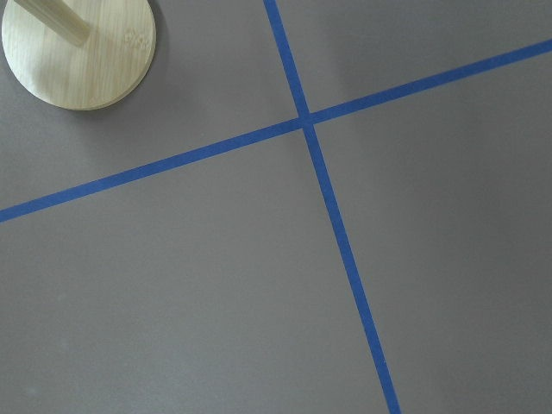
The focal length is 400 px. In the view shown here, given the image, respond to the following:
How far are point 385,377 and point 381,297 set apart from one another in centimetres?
7.2

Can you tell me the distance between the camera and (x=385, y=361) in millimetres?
357

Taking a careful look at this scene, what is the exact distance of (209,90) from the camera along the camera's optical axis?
1.135 feet

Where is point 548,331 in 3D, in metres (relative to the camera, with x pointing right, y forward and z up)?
(0.244, 0.357, -0.110)

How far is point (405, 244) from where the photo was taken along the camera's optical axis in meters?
0.353

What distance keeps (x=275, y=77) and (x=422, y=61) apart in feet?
0.419

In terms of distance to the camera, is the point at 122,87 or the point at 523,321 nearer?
the point at 122,87

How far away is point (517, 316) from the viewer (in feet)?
1.170

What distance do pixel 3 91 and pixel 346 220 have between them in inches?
12.46

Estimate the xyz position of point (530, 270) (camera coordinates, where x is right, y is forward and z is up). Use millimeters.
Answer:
(225, 355, -54)

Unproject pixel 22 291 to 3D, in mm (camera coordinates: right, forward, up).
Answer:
(-223, 351, -72)

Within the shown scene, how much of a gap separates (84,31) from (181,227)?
0.178 metres

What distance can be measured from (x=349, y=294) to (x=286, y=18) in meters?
0.246

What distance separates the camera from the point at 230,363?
356 millimetres

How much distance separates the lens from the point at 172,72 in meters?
0.345

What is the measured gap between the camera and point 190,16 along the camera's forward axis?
343 millimetres

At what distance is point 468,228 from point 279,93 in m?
0.204

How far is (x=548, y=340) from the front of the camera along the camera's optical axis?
35.8 centimetres

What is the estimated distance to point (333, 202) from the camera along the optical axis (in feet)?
1.152
